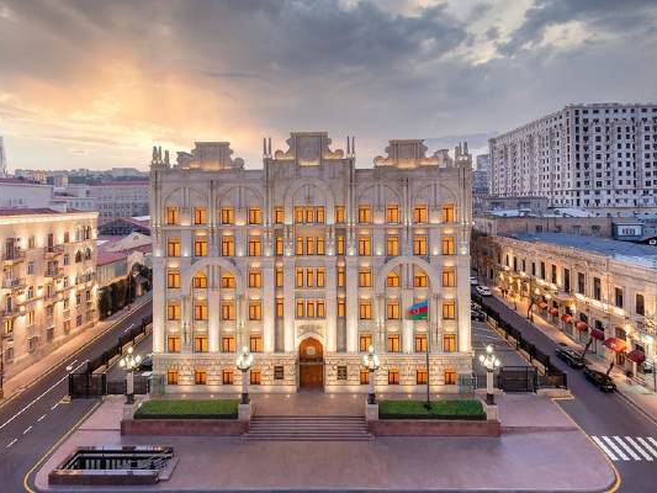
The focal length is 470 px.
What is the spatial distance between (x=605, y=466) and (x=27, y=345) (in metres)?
54.4

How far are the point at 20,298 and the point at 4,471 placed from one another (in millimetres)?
23011

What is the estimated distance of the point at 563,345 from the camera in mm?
55507

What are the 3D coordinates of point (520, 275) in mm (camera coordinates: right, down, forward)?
(30575, 4613, 75335)

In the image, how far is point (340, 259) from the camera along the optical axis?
42.6 metres

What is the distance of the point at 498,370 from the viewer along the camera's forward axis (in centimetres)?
4612

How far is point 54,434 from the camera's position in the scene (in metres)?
35.1

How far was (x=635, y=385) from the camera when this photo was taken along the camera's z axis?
44410mm

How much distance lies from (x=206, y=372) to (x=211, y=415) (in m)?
6.71

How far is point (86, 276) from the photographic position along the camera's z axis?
6309 cm

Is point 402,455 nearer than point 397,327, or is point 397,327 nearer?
point 402,455

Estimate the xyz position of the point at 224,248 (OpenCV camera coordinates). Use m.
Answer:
(-9.49, 0.17, 42.44)

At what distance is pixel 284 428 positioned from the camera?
3581 cm

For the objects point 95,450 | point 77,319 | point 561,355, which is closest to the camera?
point 95,450

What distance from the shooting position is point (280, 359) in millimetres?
41820

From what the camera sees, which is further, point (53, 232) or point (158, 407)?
point (53, 232)

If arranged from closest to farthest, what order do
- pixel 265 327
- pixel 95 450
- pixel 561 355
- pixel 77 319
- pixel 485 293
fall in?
pixel 95 450, pixel 265 327, pixel 561 355, pixel 77 319, pixel 485 293

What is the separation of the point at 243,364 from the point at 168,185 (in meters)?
17.7

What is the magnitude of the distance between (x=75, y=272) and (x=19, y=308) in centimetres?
1314

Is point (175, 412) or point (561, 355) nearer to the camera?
point (175, 412)

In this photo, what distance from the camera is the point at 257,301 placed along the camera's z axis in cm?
4219

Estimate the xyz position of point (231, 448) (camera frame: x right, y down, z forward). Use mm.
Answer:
(-7043, 14551, 33478)

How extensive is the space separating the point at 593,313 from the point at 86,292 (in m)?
64.1
